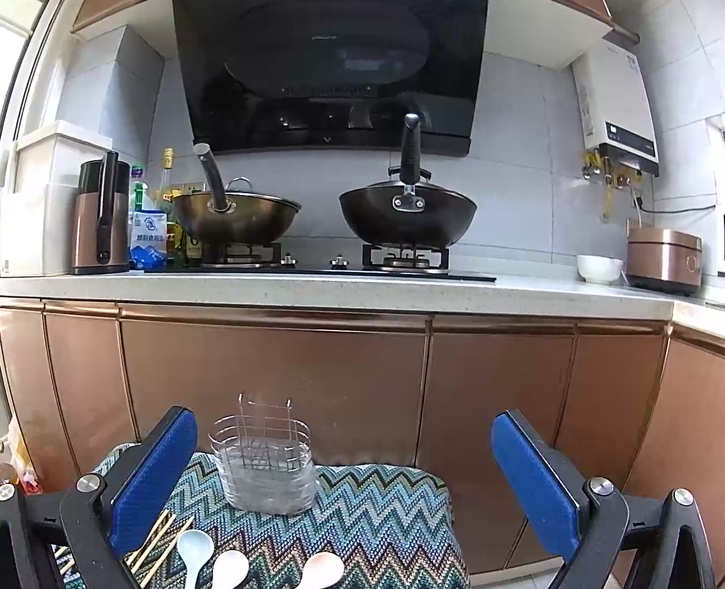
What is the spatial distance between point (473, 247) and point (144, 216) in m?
0.994

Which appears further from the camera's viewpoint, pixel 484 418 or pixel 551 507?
pixel 484 418

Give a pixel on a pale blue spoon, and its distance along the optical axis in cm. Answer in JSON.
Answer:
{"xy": [194, 562], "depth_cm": 29.9}

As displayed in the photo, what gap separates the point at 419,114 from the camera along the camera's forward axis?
3.071ft

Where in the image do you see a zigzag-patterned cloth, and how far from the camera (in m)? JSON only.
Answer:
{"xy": [393, 534], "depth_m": 0.392}

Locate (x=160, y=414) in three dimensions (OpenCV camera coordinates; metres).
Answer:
(-0.395, 0.233, 0.567)

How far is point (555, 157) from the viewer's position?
3.499ft

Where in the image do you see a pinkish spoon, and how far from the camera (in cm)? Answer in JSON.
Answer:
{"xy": [300, 587], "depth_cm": 29.3}

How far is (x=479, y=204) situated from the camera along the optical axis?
3.577ft

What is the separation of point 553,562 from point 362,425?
753 mm

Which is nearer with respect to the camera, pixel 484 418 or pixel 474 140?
pixel 484 418

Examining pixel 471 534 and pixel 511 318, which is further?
pixel 471 534

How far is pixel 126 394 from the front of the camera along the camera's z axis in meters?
0.559

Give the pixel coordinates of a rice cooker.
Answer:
[666, 258]

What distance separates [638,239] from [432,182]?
0.777 metres

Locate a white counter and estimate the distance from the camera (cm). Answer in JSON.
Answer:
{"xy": [281, 286], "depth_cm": 52.8}

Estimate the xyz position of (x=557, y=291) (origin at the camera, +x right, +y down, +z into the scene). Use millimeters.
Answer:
(348, -9, 548)

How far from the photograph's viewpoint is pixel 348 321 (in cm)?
54.4

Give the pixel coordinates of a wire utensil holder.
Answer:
(267, 466)

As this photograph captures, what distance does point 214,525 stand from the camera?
1.257 feet

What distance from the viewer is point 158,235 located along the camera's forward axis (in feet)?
2.589

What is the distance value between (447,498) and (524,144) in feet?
3.724

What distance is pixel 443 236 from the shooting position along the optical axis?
734 mm
